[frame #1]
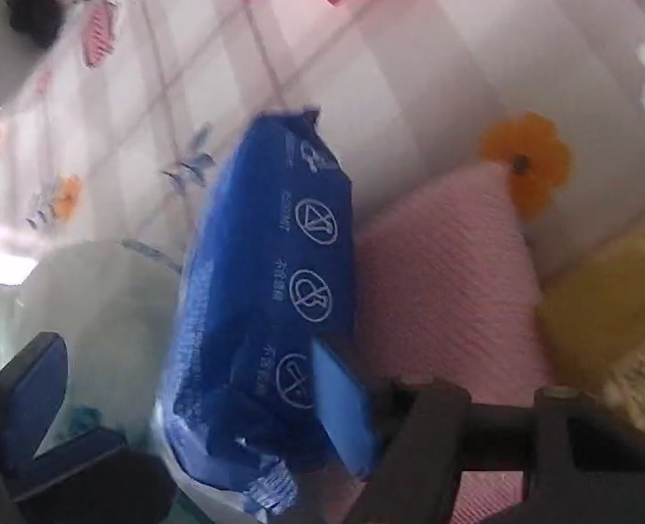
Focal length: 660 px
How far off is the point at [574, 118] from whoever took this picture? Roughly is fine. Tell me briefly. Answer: That's 0.19 m.
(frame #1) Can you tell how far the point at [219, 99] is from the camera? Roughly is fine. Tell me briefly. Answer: The point at [219, 99] sits about 0.33 m away.
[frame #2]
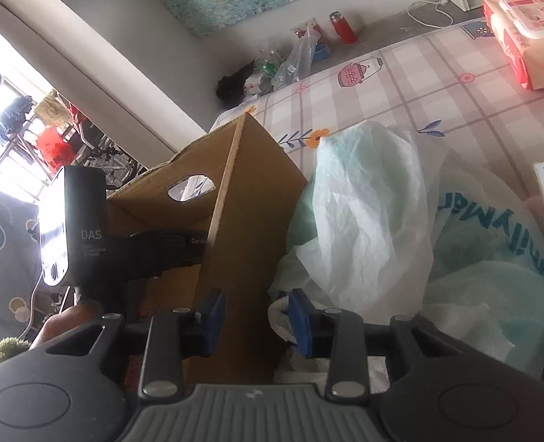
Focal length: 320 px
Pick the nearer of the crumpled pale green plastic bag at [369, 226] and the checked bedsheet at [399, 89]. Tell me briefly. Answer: The closer one is the crumpled pale green plastic bag.
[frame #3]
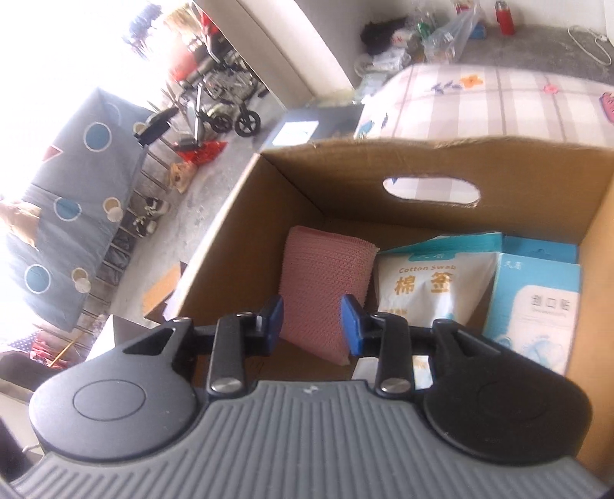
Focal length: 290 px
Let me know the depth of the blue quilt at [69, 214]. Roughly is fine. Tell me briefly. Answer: Looks like 1.78 m.
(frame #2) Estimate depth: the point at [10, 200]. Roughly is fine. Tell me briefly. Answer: Its depth is about 2.24 m.
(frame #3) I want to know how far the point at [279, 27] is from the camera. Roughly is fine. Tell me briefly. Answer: 1.31 m from the camera.
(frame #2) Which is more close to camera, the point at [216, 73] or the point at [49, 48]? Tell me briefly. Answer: That would be the point at [49, 48].
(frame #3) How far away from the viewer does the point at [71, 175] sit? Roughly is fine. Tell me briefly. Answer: Its depth is about 1.77 m.
